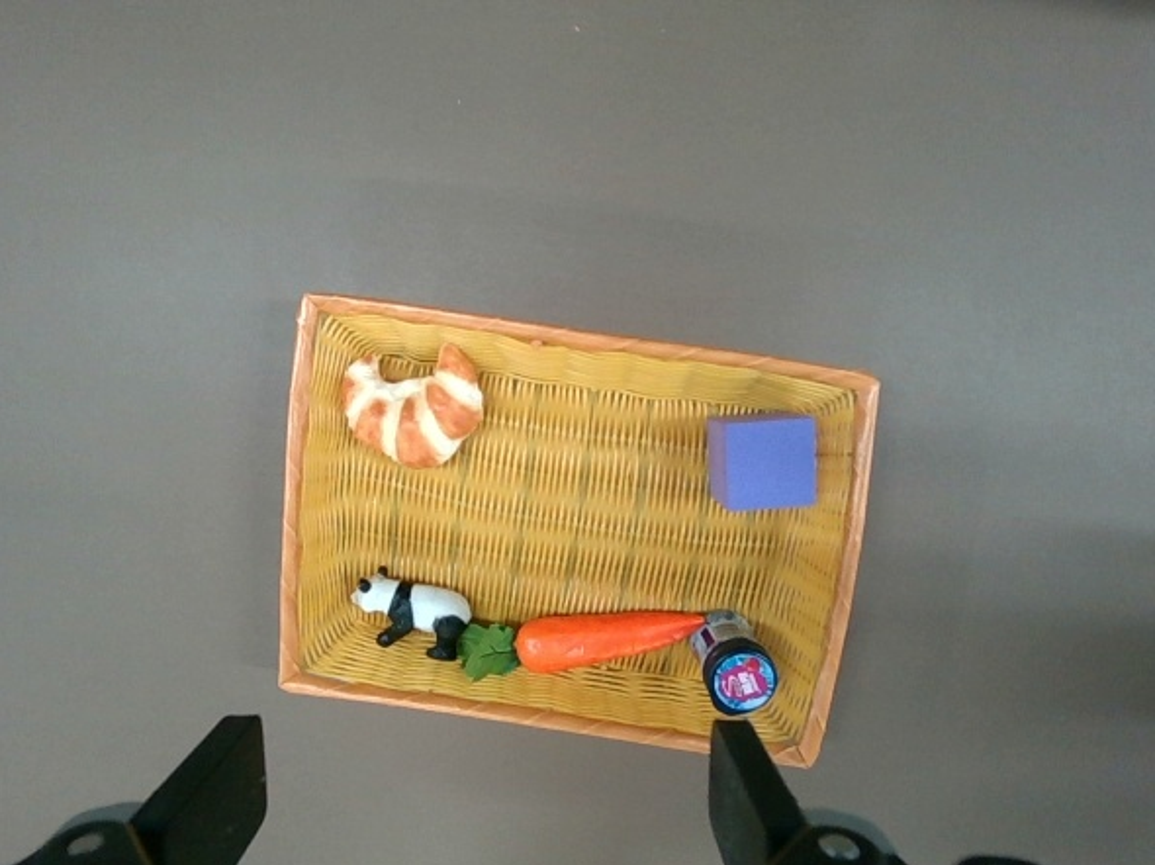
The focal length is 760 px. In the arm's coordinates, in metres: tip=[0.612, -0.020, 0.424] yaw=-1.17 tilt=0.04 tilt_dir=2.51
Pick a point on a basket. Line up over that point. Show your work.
Basket: pixel (574, 507)
Going straight down, the gripper lands at: (539, 500)
Offset right in the image: about 0.027 m
Offset up in the image: about -0.006 m
Image right, in the arm's axes = (cos(yaw), sin(yaw)) = (cos(-1.17), sin(-1.17)) = (0.390, -0.921)
Image up, in the arm's axes = (-sin(yaw), cos(yaw)) = (0.921, 0.390)
Move = offset right * image right + offset up * image up = 0.027 * (0.390, -0.921) + (-0.006) * (0.921, 0.390) = (0.005, -0.027) m
Target = tip + move = (0.612, -0.020) + (0.005, -0.027) = (0.617, -0.047) m
Distance to move = sqrt(0.005^2 + (-0.027)^2) = 0.027 m
Already lined up (within 0.02 m)? 0.027 >= 0.02, so no
